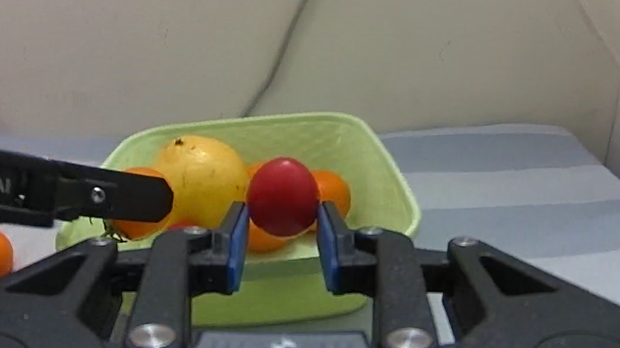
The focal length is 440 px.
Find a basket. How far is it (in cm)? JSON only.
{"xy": [282, 283], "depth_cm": 16.7}
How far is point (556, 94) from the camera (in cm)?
37.6
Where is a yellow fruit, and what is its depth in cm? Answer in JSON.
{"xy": [204, 173], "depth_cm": 23.7}
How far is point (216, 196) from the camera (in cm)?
23.6
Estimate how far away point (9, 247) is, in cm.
22.7
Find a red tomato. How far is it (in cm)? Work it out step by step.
Location: (282, 196)
Edges: (282, 157), (282, 237)
Apparent size = 237 - 157 = 80 px
True size ≈ 2.6 cm
Depth = focal length * true size / apparent size = 440 * 2.6 / 80 = 14.3 cm
